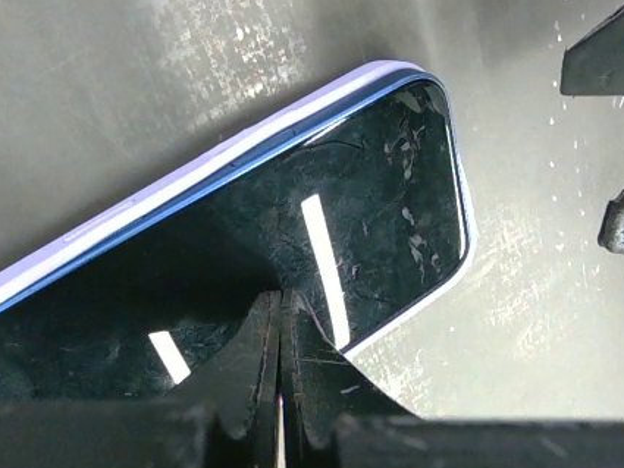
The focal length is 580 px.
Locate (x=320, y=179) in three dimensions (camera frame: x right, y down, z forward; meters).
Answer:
(0.002, -0.014, 0.144)

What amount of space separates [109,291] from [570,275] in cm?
18.1

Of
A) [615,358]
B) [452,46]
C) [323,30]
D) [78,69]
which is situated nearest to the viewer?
[78,69]

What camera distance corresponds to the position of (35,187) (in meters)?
0.126

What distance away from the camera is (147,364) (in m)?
0.140

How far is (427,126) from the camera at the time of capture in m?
0.154

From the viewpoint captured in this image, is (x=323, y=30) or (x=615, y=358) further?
(x=615, y=358)

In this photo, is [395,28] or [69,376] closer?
[69,376]

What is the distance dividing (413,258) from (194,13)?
91mm

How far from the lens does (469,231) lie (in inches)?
7.07

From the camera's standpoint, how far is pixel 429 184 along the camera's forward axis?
162 millimetres

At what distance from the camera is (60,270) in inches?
4.78

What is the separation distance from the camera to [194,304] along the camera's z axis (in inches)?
5.52

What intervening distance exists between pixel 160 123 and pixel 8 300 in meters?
0.052

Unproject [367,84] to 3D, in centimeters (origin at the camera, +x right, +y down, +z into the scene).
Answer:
(1.4, -3.8, 14.6)

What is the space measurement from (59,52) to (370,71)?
0.250ft

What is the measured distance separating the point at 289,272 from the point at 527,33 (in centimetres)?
10.6

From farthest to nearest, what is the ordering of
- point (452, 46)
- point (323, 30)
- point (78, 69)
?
point (452, 46) → point (323, 30) → point (78, 69)

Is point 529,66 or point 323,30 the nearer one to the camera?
point 323,30

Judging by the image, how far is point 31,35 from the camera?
0.115 meters

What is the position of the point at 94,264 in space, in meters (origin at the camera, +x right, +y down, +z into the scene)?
(-0.048, 0.007, 0.124)

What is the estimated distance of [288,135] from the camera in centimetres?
13.8

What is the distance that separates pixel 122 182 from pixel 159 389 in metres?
0.053
